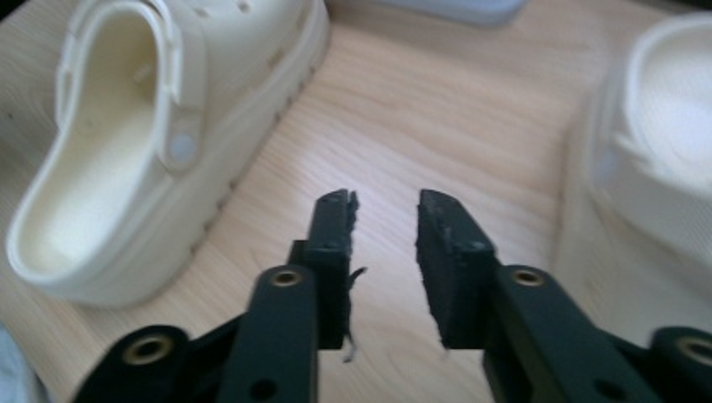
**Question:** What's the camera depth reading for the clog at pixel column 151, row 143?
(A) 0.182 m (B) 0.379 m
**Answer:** (A)

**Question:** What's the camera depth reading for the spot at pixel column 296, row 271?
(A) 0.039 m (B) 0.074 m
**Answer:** (B)

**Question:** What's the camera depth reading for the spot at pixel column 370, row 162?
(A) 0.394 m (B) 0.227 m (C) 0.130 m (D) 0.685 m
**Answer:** (B)

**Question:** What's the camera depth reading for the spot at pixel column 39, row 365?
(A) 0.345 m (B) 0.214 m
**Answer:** (B)

